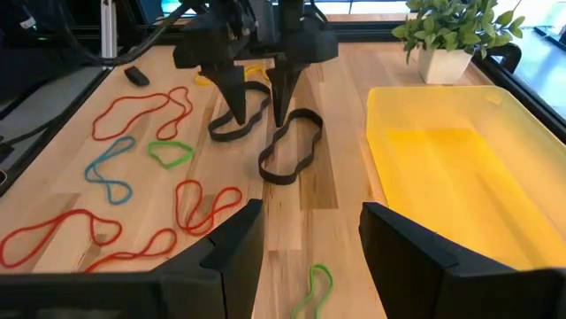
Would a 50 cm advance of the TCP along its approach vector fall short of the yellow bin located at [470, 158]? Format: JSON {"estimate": false}
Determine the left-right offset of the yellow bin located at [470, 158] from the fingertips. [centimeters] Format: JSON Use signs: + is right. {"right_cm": 22.8}
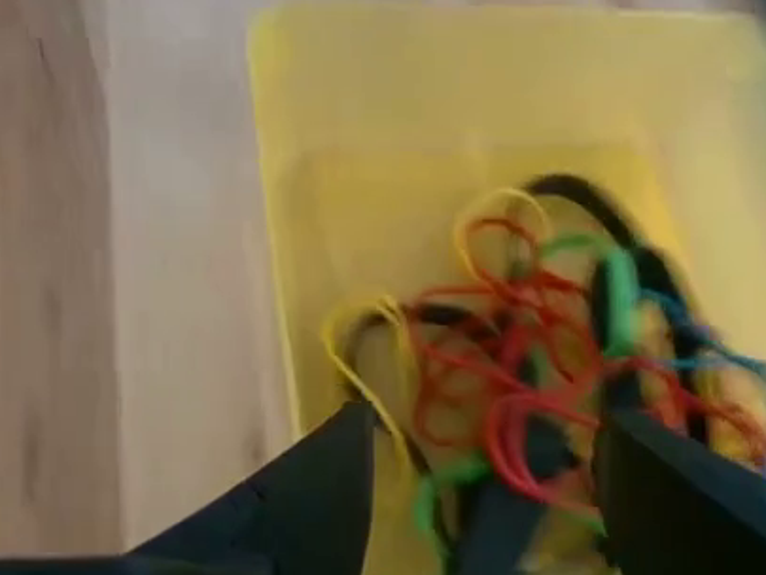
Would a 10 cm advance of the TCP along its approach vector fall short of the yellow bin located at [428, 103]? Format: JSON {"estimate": true}
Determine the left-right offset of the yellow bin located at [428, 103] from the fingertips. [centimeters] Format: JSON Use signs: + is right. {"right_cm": -1.4}
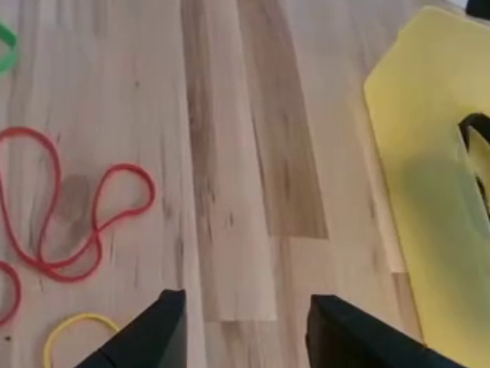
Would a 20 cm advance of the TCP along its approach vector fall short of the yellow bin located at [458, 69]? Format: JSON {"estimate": true}
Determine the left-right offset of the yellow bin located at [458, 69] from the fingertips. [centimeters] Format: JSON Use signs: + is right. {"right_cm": 18.2}
